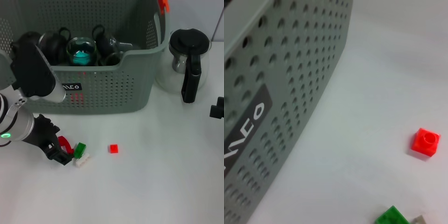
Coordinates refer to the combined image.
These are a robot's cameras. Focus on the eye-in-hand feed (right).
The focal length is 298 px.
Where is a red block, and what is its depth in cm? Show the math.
Position in the image: (426, 142)
Opposite edges: (421, 153), (429, 131)
Size in the image = sqrt((429 - 421)^2 + (153 - 131)^2) = 23 px
Actual size: about 1.8 cm
Distance = focal length * actual size / size in the image = 298 * 1.8 / 23 = 23.3 cm
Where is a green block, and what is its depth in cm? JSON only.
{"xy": [394, 223], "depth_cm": 20.0}
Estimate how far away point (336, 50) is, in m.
0.227
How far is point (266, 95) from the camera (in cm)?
13.5
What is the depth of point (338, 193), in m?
0.219
